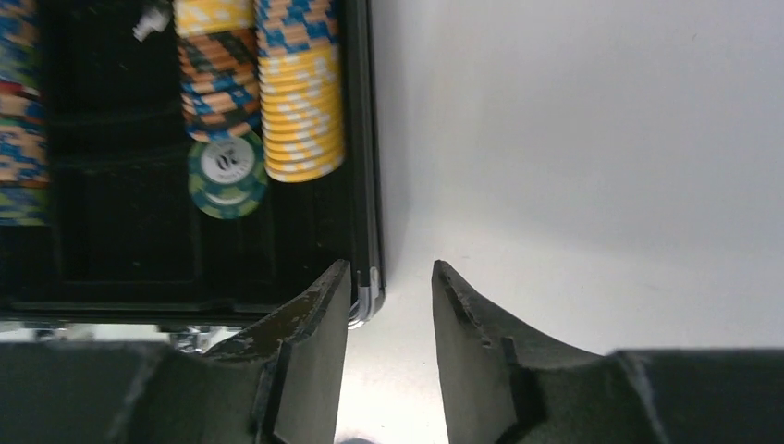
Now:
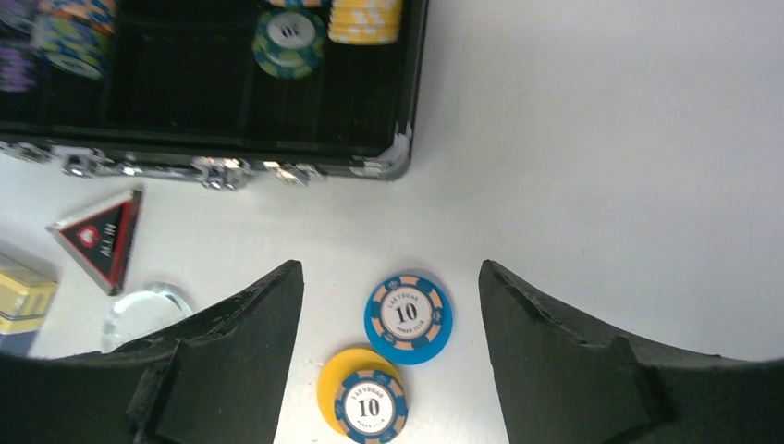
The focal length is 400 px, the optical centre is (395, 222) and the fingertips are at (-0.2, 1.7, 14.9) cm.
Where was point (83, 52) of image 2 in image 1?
[22, 216]
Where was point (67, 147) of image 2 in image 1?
[31, 320]
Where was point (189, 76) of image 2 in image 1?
[138, 212]
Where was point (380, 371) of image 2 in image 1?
out of view
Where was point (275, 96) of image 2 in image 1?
[230, 225]
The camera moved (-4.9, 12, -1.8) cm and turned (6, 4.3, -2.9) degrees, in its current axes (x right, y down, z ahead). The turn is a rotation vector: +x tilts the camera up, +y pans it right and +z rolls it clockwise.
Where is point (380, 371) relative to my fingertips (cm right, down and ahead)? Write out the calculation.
Same point in image 1: out of view, so can't triangulate
Estimated depth ≈ 21.9 cm
Right of the camera = (x − centre x) × depth ÷ focal length = (380 − 395) × 21.9 ÷ 400 = -0.8 cm
Down from the camera = (y − centre y) × depth ÷ focal length = (371 − 222) × 21.9 ÷ 400 = 8.2 cm
Offset = (right, down, depth) − fingertips = (-0.8, 8.2, 21.9) − (-0.2, 1.7, 14.9) = (-0.6, 6.5, 7.0) cm
Would closing now pinch that exact spot? no
